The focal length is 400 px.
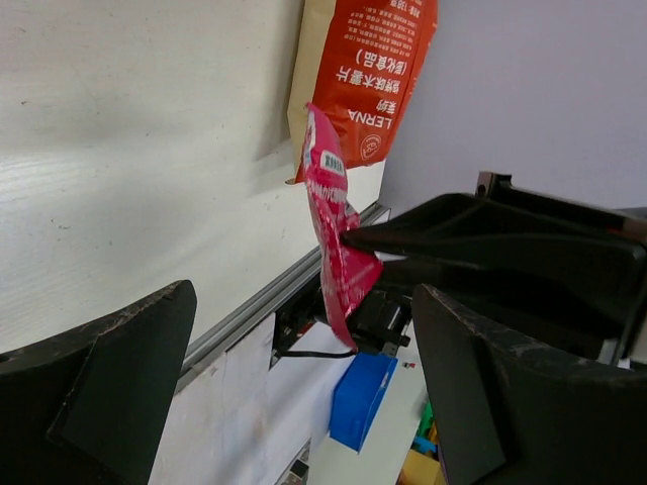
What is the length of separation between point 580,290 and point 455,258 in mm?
51

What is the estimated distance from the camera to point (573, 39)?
0.545 metres

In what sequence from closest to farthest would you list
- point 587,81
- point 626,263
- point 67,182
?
1. point 626,263
2. point 67,182
3. point 587,81

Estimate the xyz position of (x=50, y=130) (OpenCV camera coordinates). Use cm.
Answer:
(-13.4, -5.8, 19.7)

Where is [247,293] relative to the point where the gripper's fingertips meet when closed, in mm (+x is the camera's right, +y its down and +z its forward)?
(-68, 34, 276)

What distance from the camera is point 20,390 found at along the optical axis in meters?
0.064

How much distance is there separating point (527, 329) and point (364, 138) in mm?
235

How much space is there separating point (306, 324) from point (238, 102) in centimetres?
37.0

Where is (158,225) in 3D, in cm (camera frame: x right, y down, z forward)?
(-11.2, -1.5, 28.2)

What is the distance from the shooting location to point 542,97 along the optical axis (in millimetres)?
590

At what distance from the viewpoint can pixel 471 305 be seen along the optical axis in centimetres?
18.5

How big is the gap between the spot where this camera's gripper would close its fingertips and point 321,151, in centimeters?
6.2

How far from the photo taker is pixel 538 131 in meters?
0.611

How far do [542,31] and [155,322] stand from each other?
664 millimetres

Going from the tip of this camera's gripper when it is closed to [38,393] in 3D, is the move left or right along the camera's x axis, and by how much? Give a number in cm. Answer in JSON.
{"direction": "left", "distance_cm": 4.2}

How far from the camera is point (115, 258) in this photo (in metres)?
0.259

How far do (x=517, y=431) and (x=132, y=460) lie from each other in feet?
0.300

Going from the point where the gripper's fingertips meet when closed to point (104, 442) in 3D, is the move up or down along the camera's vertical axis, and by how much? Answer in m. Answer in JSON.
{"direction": "down", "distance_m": 0.027}

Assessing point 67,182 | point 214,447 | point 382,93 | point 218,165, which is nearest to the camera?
point 67,182

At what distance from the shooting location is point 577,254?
0.524 feet

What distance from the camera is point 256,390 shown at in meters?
0.530

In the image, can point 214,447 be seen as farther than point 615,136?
No

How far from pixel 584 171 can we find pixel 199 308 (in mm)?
596

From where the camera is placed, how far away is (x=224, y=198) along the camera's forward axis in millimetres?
338

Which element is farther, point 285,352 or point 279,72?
point 285,352

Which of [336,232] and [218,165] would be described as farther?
[218,165]

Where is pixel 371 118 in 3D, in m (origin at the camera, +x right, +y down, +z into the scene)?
(0.050, -0.115, 0.358)
